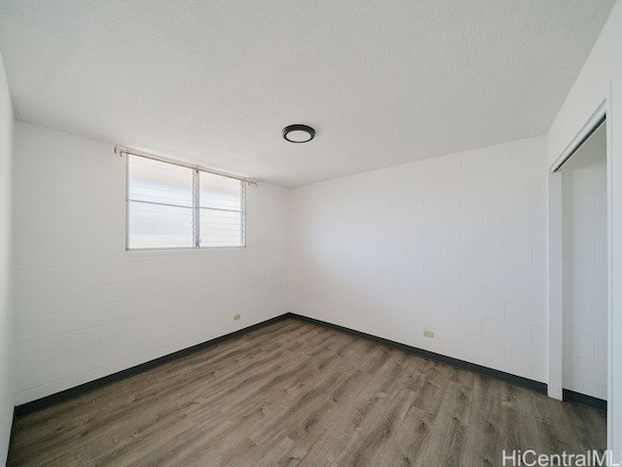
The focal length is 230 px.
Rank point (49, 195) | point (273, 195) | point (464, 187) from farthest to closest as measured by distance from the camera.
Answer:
point (273, 195) > point (464, 187) > point (49, 195)

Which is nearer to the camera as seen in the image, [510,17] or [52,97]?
[510,17]

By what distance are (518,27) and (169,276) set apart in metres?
3.55

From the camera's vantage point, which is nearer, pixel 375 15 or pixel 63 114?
pixel 375 15

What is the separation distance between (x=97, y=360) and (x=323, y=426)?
7.46ft

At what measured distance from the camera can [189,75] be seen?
1408mm

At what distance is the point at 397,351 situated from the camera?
10.2ft

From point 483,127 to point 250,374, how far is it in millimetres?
3399

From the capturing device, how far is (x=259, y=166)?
10.3 feet

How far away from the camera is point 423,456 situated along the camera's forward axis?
5.23ft

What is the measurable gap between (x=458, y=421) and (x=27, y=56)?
12.4ft

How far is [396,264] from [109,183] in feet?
11.5

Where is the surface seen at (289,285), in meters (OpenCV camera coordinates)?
(-0.43, 1.02, 4.47)

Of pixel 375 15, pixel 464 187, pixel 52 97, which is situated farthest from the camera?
pixel 464 187

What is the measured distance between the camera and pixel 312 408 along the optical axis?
6.63 ft

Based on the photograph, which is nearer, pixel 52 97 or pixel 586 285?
pixel 52 97

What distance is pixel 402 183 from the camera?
3.14 m

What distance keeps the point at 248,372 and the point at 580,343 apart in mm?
3206

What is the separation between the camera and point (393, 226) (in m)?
3.22

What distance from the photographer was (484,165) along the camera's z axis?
2578 millimetres

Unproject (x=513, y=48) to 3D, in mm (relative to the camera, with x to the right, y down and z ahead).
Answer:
(1072, -983, 1245)

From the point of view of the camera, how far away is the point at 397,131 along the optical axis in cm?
219

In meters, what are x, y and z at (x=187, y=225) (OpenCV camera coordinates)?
(-1.66, -0.11, 3.04)
